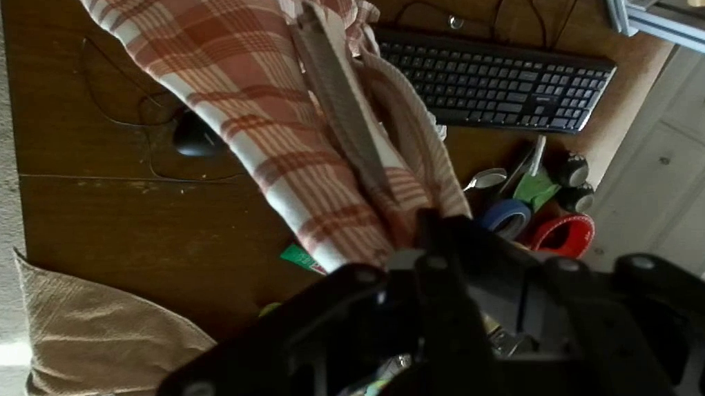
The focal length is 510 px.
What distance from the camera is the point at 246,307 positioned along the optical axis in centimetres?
92.5

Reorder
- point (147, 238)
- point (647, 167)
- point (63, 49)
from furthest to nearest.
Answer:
point (647, 167) > point (147, 238) > point (63, 49)

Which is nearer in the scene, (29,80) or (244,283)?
(29,80)

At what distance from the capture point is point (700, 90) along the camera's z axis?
185.4cm

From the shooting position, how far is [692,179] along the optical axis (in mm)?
1860

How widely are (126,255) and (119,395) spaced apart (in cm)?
29.5

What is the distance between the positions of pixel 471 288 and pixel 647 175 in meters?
2.200

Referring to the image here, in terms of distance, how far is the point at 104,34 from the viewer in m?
0.600

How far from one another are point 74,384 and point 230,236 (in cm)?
37.5

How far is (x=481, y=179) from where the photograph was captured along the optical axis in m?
0.908

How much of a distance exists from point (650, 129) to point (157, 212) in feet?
6.454

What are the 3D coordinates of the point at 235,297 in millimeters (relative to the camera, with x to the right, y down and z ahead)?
(-208, 177, 903)

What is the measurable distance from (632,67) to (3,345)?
203.3cm

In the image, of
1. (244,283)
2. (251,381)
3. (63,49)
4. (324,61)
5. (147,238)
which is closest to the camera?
(251,381)

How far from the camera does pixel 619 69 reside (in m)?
0.881

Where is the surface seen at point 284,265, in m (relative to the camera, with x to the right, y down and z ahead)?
(-0.120, 0.119, 0.897)

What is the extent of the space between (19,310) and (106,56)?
1440 mm

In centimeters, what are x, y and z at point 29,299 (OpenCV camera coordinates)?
(-49.6, 15.5, 78.1)

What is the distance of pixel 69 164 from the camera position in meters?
0.678

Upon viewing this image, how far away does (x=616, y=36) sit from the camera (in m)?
0.838

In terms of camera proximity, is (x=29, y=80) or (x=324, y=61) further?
(x=29, y=80)

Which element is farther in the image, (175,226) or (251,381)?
(175,226)

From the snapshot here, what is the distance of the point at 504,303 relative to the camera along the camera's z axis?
0.383 ft
